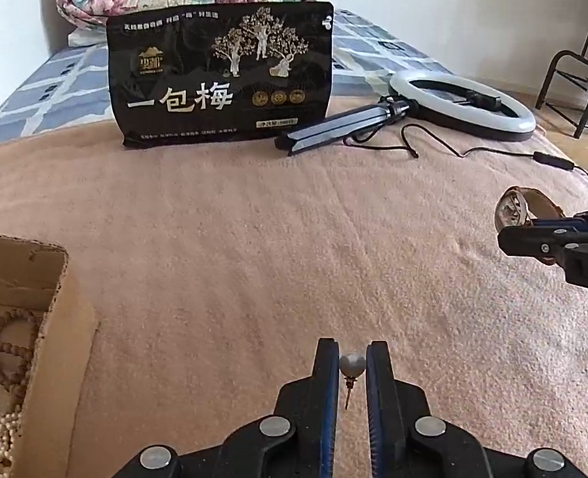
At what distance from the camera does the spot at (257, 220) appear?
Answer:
around 31.5 cm
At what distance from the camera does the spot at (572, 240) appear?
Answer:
around 16.0 cm
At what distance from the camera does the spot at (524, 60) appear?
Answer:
around 169.1 cm
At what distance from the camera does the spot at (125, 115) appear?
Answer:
around 36.6 cm
